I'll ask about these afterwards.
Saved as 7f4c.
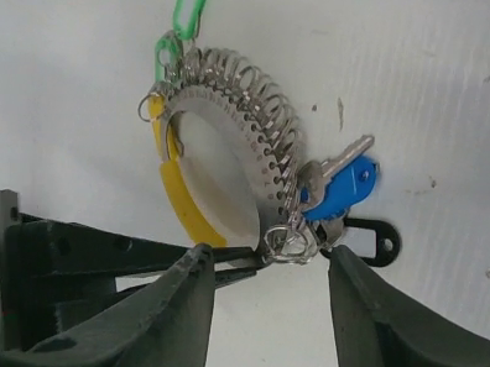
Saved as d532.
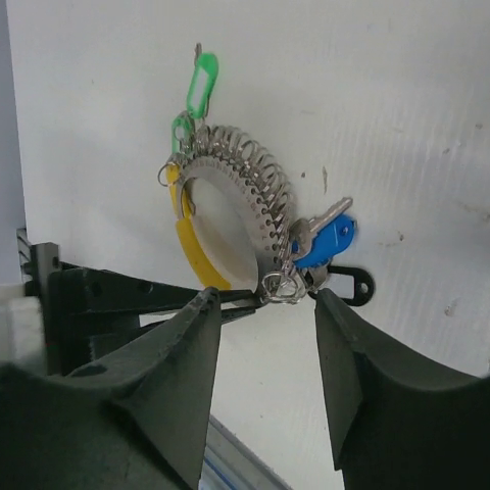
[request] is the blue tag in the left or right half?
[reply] right
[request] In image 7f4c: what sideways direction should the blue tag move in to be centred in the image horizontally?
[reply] left
